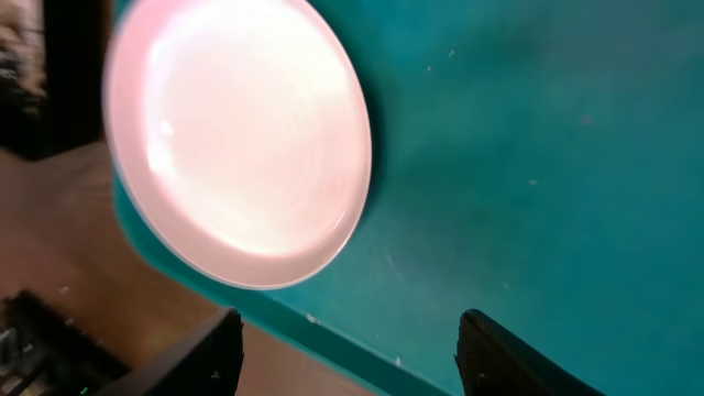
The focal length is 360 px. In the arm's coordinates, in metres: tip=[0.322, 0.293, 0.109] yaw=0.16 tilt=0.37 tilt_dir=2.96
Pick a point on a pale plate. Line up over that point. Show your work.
Pale plate: pixel (238, 121)
Spot straight below the gripper: (419, 202)
Gap right in the image ≈ -0.113 m
Gap up in the image ≈ 0.040 m
Image right, in the arm's axes = (cos(yaw), sin(yaw)) = (cos(0.16), sin(0.16)) = (0.987, 0.159)
Image up, in the arm's axes = (-sin(yaw), cos(yaw)) = (-0.159, 0.987)
Move = gap right × image right + gap up × image up = -0.113 × (0.987, 0.159) + 0.040 × (-0.159, 0.987) = (-0.118, 0.022) m
Target = tip + move = (0.322, 0.293) + (-0.118, 0.022) = (0.204, 0.315) m
Distance to move = √((-0.118)² + 0.022²) = 0.120 m
Already lined up (within 0.02 m)? 0.120 ≥ 0.02, so no
